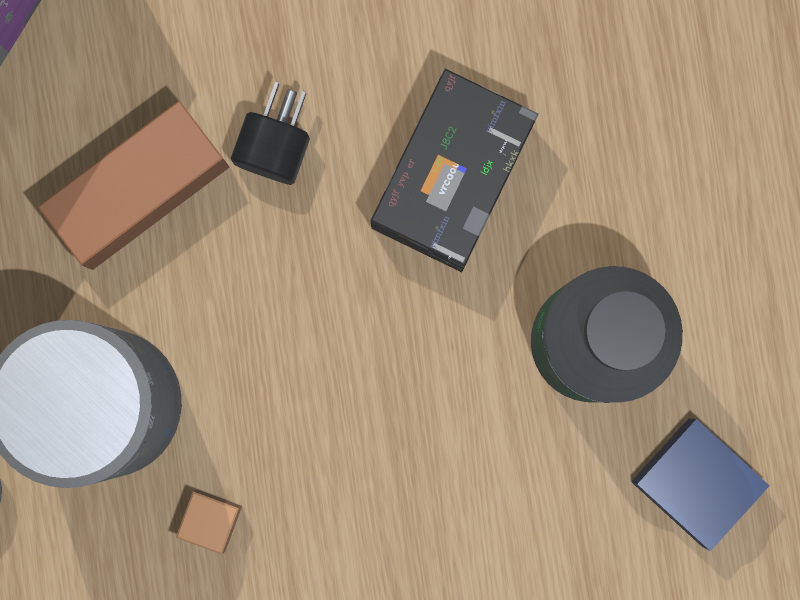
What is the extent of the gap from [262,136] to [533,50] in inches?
5.20

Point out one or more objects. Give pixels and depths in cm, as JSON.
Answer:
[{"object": "block", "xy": [700, 483], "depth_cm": 91.0}]

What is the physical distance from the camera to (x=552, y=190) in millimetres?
942

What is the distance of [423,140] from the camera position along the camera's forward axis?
2.948 feet

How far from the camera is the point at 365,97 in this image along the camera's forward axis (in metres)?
0.944

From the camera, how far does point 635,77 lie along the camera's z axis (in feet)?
3.097

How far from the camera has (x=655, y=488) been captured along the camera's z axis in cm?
91.0

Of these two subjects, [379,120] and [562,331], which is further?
[379,120]

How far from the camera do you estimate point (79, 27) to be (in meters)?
0.945

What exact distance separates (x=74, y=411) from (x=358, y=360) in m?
0.165

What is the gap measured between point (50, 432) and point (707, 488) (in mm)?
289

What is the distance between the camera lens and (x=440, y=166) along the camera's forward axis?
0.898 m

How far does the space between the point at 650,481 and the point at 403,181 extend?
0.170 metres

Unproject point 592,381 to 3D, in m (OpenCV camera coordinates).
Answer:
(0.076, 0.032, 0.827)

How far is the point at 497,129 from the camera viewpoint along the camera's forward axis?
89.9 cm

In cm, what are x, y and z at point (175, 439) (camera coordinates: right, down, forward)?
(-10.1, 6.3, 93.6)

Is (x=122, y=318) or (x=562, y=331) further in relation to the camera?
(x=122, y=318)
